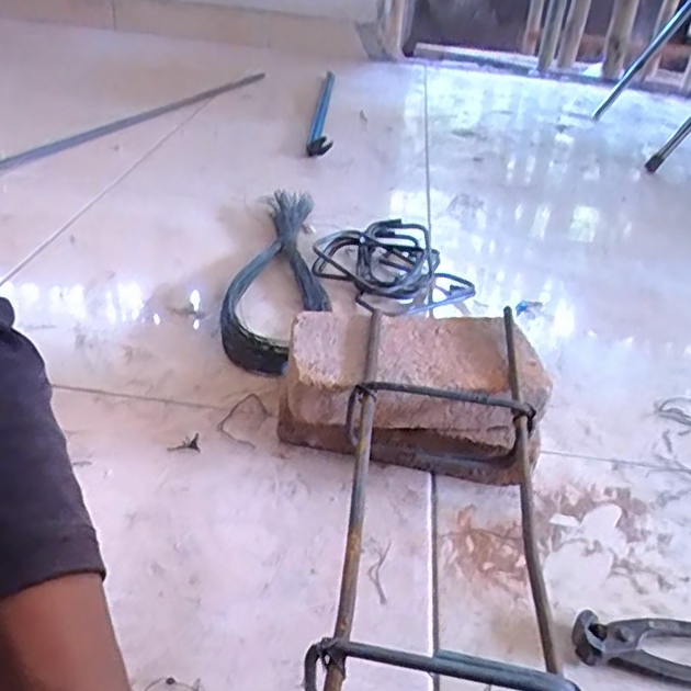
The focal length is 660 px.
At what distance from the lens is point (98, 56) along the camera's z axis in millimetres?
1673

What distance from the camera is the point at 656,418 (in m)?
0.663

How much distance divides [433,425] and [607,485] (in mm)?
171

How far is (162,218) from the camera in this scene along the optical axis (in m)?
0.927

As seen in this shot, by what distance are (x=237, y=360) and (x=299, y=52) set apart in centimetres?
105.7

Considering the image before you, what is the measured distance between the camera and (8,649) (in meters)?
0.226

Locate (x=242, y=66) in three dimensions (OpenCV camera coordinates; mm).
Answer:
(-238, -649, 1541)

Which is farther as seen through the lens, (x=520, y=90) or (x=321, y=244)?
(x=520, y=90)

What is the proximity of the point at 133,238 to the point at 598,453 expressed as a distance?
2.036ft

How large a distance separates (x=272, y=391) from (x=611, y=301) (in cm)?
44.0

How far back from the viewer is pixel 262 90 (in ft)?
4.571

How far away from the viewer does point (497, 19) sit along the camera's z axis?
2014 millimetres

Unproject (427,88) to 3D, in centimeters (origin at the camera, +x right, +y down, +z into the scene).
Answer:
(17.6, -55.4, 142.9)

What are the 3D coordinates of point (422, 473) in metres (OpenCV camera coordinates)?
(0.066, 0.110, 0.568)

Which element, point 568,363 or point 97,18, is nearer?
point 568,363

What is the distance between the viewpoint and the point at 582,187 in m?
1.334

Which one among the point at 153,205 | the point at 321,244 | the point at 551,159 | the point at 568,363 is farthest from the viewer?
the point at 551,159

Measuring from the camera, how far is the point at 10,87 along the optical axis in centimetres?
168.6

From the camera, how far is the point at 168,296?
29.60 inches

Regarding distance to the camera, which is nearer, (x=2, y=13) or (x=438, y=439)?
(x=438, y=439)

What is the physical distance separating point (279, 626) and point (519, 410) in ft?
0.747

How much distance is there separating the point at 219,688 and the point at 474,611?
0.177 meters

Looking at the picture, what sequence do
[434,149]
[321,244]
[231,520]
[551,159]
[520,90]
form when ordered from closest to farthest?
[231,520], [321,244], [434,149], [551,159], [520,90]
